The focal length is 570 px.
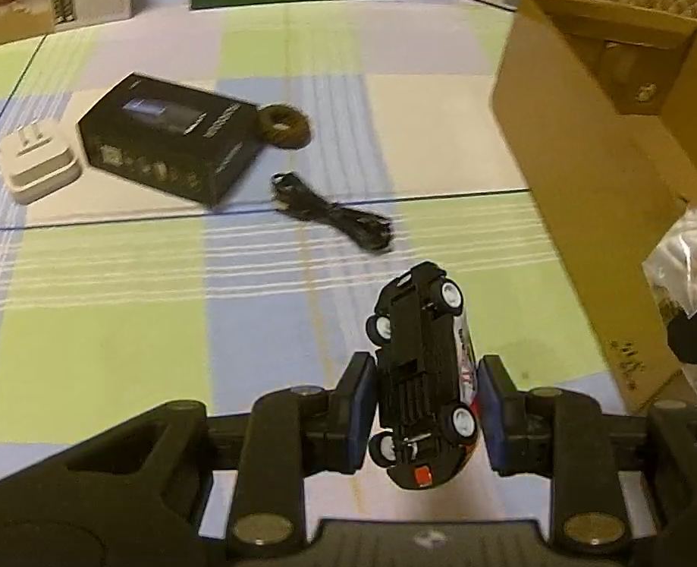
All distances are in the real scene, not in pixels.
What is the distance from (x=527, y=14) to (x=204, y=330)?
1.142 feet

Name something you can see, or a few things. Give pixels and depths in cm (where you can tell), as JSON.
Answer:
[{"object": "glossy black toy car", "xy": [422, 370], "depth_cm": 14.6}, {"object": "coiled black cable", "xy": [335, 219]}]

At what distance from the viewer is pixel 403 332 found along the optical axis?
15.6cm

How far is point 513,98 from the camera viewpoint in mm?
459

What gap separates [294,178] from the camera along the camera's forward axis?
1.325ft

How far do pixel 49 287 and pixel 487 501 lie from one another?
1.015 ft

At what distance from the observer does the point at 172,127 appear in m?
0.39

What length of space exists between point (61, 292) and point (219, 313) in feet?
0.38

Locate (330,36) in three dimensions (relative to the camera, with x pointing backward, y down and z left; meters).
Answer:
(-0.572, -0.265, 0.025)

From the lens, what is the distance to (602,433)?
83 millimetres

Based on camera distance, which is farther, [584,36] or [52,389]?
[584,36]

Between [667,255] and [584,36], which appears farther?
[584,36]

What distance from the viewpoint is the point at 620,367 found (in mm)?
329

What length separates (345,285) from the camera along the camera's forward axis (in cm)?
37.7

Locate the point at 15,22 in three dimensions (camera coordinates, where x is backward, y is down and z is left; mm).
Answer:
(-508, -275, 388)

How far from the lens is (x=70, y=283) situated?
0.36m

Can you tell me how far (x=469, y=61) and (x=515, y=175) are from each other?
186mm

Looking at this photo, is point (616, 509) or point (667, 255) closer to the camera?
point (616, 509)
